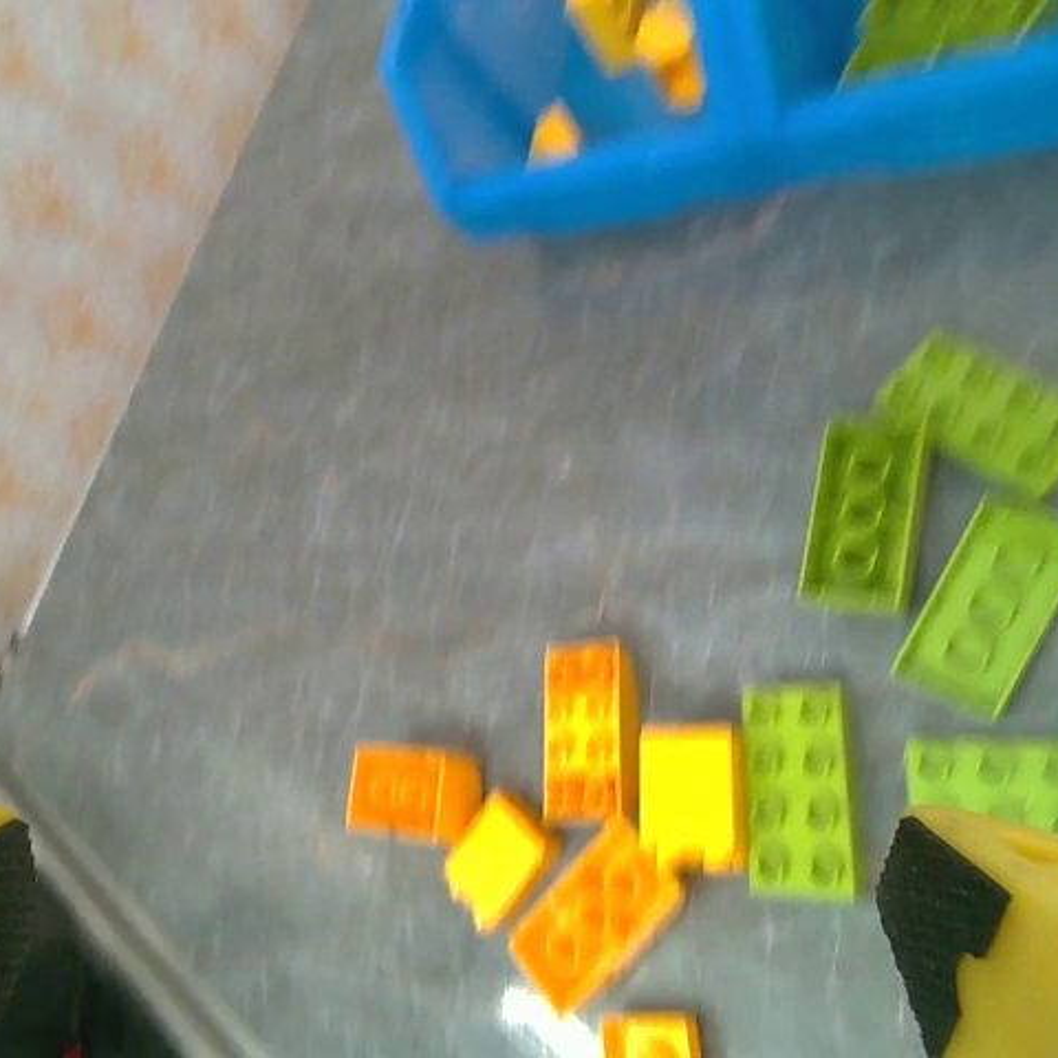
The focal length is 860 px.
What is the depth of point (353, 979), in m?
0.37
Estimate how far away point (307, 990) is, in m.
0.38
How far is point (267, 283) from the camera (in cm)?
58.5
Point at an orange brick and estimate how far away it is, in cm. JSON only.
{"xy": [413, 792], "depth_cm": 34.7}
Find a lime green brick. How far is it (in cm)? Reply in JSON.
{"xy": [869, 494], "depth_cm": 28.6}
